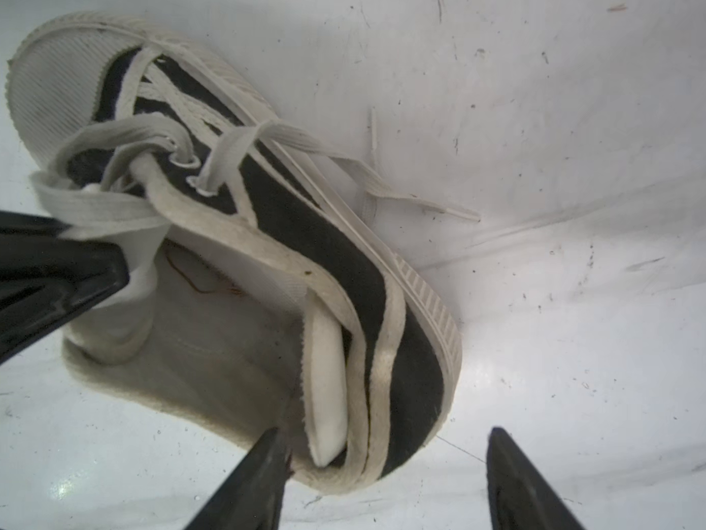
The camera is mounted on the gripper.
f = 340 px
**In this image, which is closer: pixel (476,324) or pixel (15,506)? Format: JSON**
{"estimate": "pixel (476,324)"}

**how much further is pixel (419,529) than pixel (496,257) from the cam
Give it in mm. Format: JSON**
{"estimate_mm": 46}

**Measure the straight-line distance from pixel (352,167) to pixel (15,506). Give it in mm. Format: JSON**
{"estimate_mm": 355}

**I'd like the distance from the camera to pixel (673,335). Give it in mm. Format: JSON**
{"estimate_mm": 151}

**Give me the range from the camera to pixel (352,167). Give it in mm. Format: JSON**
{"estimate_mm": 171}

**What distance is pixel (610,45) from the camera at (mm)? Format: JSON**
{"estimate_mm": 134}

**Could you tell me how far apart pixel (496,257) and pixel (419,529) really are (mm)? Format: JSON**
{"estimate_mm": 163}

